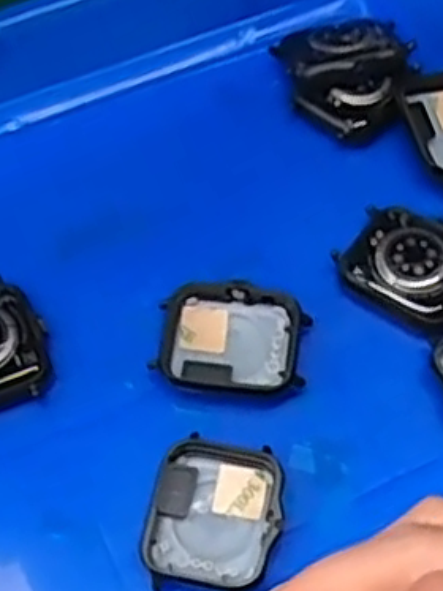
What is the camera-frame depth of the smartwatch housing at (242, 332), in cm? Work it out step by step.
Edge pixels: (162, 326), (310, 326)
True size parallel to the image plane: about 4.7 cm
Size in pixels = 310 - 162 = 148 px
Focal length: about 950 px
Depth = focal length * true size / size in pixels = 950 * 4.7 / 148 = 30.2 cm
